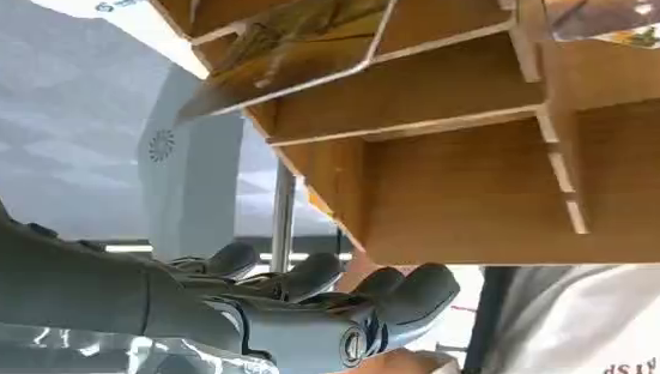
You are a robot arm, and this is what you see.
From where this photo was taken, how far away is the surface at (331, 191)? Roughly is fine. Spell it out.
twenty-four centimetres
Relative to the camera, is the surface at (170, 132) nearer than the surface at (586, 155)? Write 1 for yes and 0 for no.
0
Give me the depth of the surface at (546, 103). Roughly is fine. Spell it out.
sixteen centimetres
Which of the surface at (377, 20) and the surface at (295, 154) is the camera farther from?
the surface at (295, 154)
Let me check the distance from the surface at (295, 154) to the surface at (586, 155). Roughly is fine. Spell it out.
twelve centimetres
